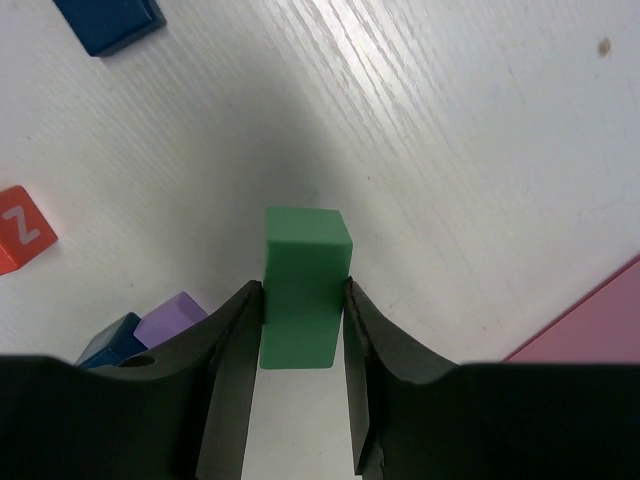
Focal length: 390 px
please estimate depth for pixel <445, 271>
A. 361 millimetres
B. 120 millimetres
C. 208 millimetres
C
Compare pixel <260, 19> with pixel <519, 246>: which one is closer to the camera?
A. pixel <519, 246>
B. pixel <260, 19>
B
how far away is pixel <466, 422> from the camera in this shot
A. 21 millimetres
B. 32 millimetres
B
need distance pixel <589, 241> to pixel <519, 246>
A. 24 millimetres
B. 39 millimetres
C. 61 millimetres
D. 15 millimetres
B
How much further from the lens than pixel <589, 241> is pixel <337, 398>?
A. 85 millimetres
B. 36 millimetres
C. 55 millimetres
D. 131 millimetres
B
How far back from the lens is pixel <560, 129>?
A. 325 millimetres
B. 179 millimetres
B
